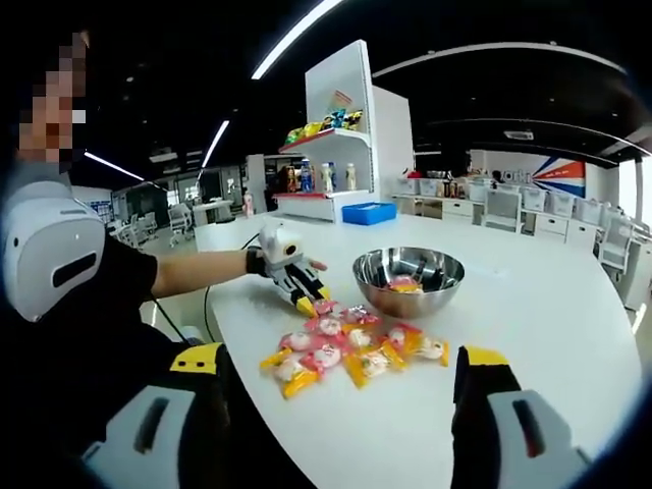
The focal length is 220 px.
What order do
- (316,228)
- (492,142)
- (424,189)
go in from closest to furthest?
(316,228) < (424,189) < (492,142)

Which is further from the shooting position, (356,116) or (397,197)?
(397,197)

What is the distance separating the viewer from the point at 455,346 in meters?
0.262

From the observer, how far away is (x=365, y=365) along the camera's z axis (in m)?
0.243

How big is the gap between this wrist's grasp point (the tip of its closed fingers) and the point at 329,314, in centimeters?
25.1

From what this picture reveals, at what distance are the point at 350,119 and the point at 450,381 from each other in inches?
55.11

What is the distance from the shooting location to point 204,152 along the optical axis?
5459 mm

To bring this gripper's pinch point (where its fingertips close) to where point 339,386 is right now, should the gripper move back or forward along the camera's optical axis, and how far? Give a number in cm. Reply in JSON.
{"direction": "forward", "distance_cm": 10.0}

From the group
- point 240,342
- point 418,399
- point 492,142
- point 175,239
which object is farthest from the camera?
point 492,142

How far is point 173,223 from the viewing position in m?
4.316

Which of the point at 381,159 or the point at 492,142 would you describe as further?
the point at 492,142

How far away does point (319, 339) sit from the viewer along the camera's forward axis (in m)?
0.300

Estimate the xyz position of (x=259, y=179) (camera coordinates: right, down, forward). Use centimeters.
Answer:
(-272.2, -233.6, 706.4)

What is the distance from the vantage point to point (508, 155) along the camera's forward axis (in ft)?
16.749

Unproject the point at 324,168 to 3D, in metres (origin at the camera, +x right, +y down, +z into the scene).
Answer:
(-0.066, -0.454, 1.214)

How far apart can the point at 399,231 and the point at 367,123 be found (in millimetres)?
779

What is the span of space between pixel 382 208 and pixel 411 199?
6.904 ft

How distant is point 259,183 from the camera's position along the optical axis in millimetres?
7091

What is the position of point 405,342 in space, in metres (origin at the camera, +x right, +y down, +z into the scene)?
(0.100, 0.139, 0.273)

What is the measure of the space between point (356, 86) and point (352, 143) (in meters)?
0.452

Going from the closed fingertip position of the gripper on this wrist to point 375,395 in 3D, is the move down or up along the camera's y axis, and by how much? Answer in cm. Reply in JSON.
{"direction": "down", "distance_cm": 12.5}

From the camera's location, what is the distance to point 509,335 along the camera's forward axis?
0.246 metres

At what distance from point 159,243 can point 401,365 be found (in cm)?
641.1

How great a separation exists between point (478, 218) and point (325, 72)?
2.153 metres

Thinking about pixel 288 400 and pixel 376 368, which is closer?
pixel 288 400

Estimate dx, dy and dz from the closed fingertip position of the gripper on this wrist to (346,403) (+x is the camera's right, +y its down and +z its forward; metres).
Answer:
(0.002, 0.131, 0.074)

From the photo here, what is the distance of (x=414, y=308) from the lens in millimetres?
285
